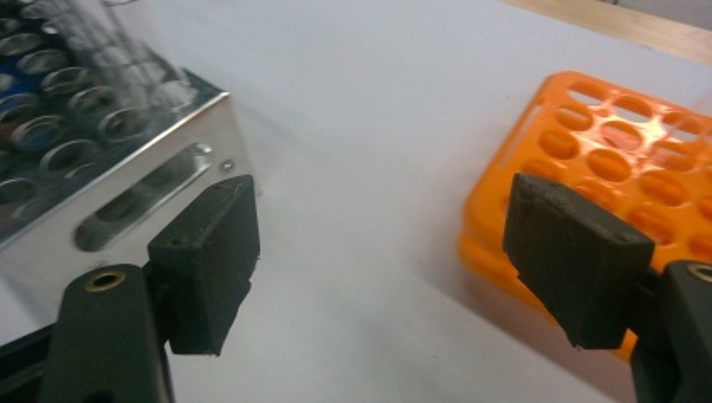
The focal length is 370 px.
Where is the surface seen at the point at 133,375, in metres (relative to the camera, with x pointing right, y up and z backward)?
(-0.030, -0.023, -0.048)

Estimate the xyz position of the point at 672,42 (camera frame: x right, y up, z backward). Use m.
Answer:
(0.286, 0.144, -0.327)

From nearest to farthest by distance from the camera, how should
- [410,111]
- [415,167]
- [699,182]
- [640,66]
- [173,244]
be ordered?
1. [173,244]
2. [699,182]
3. [415,167]
4. [410,111]
5. [640,66]

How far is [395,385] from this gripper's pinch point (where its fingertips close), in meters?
0.084

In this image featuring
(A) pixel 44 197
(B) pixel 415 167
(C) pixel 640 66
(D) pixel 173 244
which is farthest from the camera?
(C) pixel 640 66

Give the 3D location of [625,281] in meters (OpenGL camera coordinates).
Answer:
(0.052, -0.015, -0.069)

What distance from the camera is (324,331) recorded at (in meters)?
0.170

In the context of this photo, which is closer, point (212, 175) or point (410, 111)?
point (212, 175)

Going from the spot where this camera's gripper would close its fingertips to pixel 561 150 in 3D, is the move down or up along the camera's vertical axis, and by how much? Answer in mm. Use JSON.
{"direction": "up", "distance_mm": 33}

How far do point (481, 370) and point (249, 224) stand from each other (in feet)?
0.412

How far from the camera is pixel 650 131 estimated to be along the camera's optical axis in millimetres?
173

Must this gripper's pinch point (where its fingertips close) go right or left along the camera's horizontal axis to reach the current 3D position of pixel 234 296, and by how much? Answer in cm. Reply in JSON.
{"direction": "left", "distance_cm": 3.7}

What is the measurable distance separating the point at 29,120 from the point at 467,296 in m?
0.206

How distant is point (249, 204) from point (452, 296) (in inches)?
4.80

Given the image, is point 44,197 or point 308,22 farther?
point 308,22

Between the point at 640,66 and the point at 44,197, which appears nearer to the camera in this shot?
the point at 44,197

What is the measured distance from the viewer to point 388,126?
245 millimetres

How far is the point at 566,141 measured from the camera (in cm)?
17.1

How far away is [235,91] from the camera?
26.7 cm

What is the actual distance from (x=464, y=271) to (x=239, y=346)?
0.115 metres

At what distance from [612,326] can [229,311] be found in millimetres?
80

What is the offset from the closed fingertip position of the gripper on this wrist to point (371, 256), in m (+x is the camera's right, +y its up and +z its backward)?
(0.000, -0.020, -0.079)

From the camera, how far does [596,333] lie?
73 millimetres

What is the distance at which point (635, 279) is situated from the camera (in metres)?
0.069

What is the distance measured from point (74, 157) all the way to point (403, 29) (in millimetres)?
263

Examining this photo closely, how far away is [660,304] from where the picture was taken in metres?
0.064

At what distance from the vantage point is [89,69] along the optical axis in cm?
16.5
